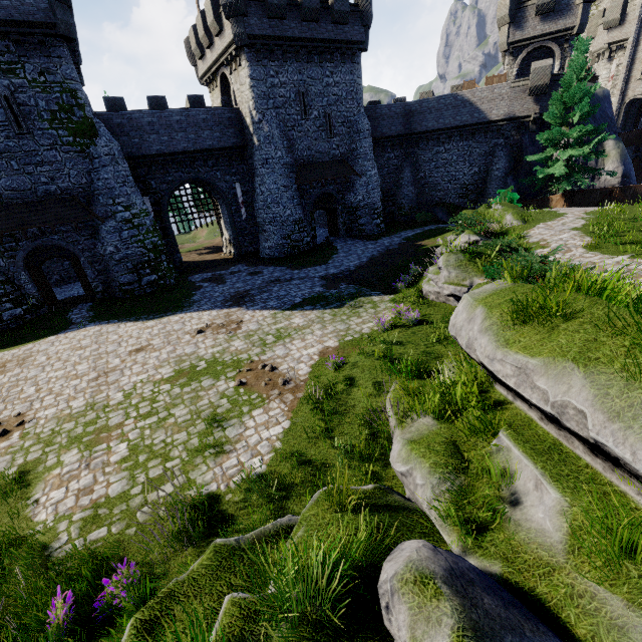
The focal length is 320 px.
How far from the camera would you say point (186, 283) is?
74.4 ft

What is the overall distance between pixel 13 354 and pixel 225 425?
1290 cm

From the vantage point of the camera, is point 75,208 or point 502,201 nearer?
point 75,208

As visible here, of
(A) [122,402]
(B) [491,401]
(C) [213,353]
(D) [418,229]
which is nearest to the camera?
(B) [491,401]

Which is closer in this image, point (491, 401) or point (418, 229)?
point (491, 401)

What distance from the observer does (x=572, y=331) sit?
4.40 meters

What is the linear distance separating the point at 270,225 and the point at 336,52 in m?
13.8

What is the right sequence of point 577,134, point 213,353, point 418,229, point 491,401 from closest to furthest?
point 491,401
point 213,353
point 577,134
point 418,229

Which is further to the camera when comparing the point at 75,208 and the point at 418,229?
the point at 418,229

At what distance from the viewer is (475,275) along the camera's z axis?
11.2 metres

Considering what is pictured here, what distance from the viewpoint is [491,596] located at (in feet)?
9.26

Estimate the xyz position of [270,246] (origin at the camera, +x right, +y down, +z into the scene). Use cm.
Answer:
(-416, -613, 2634)

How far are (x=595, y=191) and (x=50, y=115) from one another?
34288mm

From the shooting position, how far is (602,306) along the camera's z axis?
14.5ft

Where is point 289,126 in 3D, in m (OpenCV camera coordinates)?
(-2.39, -14.68, 24.28)

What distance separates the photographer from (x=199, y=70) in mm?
27875

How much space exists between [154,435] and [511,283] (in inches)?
387

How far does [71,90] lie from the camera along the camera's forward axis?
1758cm

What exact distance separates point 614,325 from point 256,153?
83.8ft

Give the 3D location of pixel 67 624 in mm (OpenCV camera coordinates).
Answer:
(-3927, 4704, 4977)

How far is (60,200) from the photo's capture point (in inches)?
731

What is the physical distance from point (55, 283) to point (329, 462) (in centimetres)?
2961

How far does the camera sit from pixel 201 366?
38.5 feet
